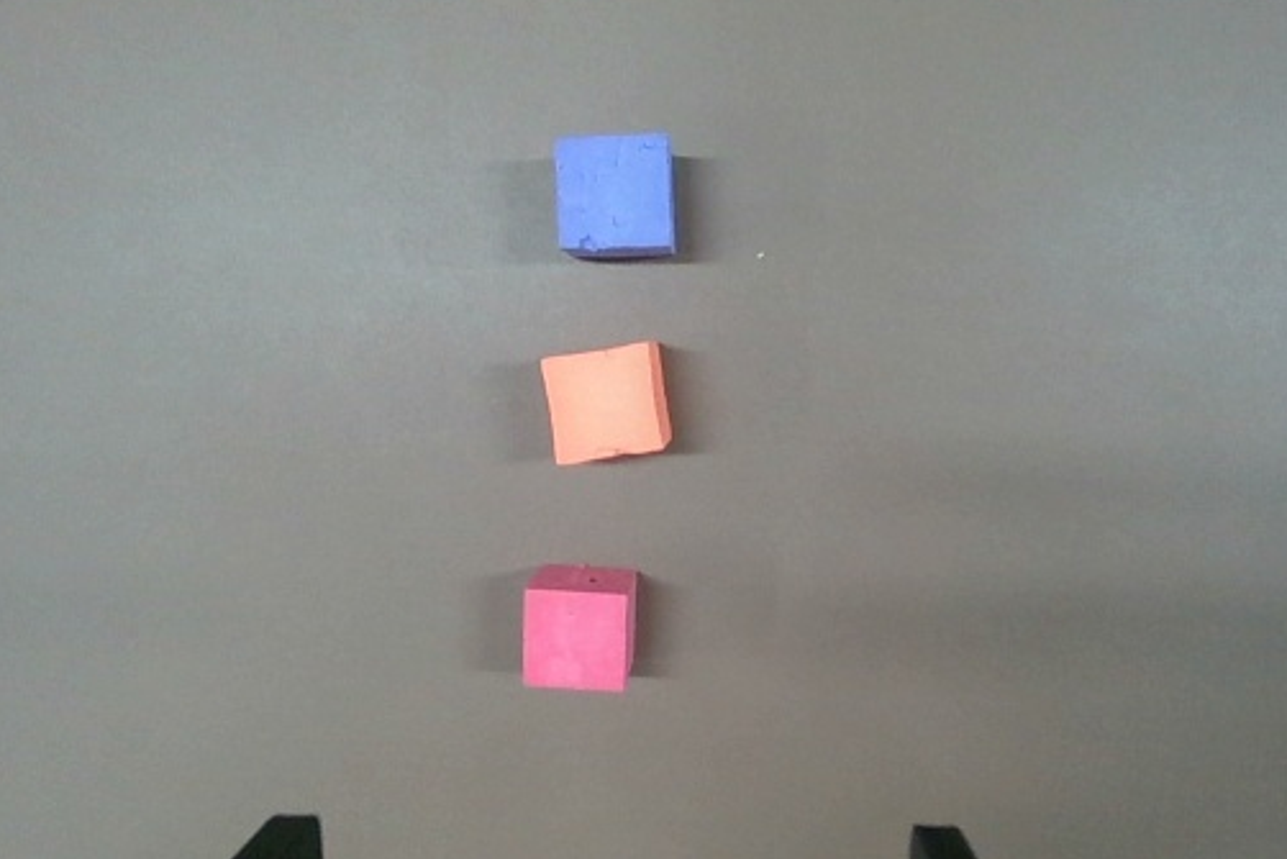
object width the orange block (centimeters) ... 6
distance camera to the orange block (centimeters) ... 55
